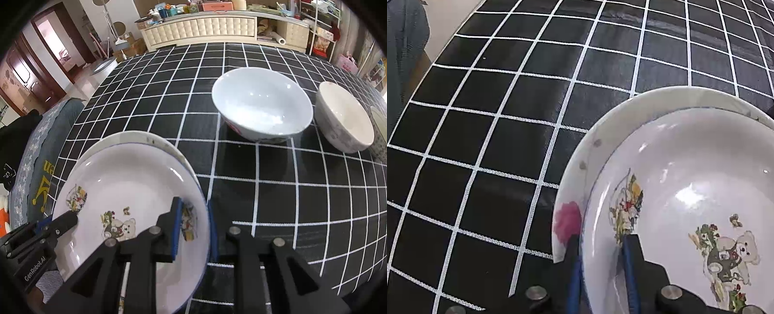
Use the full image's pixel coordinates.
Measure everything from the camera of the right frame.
I'd like the distance from the camera to the bear plate @ [721, 210]. (Unit: cm)
14.3
Figure out whether the surface at [756, 137] or the surface at [472, 205] is nearer the camera.
surface at [756, 137]
How far off is the surface at [685, 218] from whoever took this picture (cm)?
14.0
Tell me the distance from the camera to the surface at [583, 153]. (Unit: cm)
13.6
How much is the distance from the bear plate @ [721, 210] to the surface at [460, 164] (cm)?
18.2
Can you estimate how far the surface at [472, 205] is from the surface at [756, 137] (cm)?
19.7
I need to know which is nearer the camera, the surface at [428, 299] or the surface at [460, 164].
surface at [428, 299]
